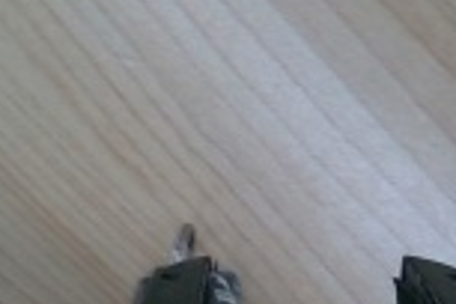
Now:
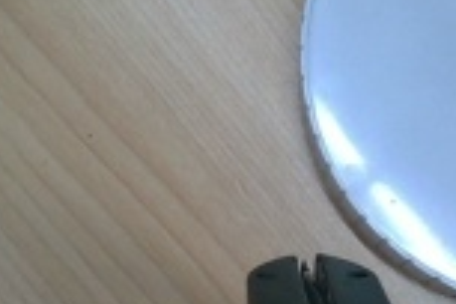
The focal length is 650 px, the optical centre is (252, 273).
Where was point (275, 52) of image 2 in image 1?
out of view
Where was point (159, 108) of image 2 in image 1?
out of view
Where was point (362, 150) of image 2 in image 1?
out of view
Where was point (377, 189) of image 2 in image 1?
out of view
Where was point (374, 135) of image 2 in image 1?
out of view
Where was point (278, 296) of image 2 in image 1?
on the gripper
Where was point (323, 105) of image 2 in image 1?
out of view
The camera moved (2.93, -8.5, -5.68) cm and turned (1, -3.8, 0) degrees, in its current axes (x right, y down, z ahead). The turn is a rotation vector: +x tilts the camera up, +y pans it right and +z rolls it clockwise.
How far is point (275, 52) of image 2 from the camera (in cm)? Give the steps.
In image 1: out of view, so can't triangulate
Depth ≈ 22.4 cm
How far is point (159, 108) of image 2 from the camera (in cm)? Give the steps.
In image 1: out of view, so can't triangulate
Depth ≈ 22.6 cm
